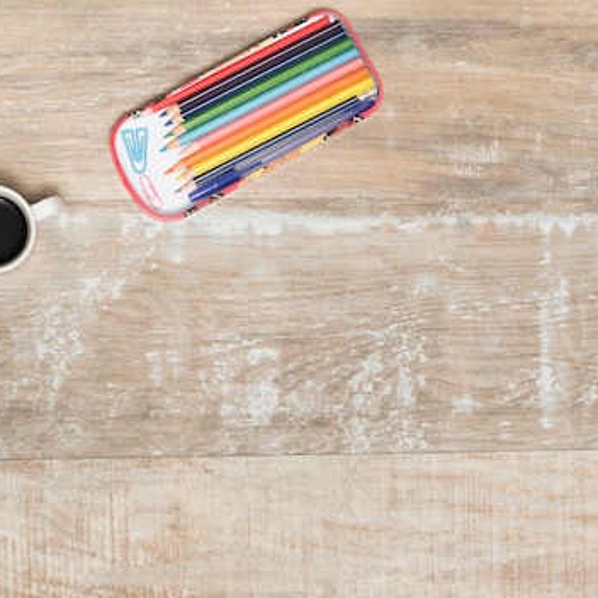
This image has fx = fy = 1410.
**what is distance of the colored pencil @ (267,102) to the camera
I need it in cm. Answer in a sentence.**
It's roughly 112.1 cm from the lens.

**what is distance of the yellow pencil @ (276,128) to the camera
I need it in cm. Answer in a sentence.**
It's roughly 112.0 cm from the lens.

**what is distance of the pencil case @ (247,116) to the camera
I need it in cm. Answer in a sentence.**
It's roughly 112.2 cm from the lens.

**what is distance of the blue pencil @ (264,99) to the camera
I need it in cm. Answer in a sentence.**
It's roughly 112.1 cm from the lens.

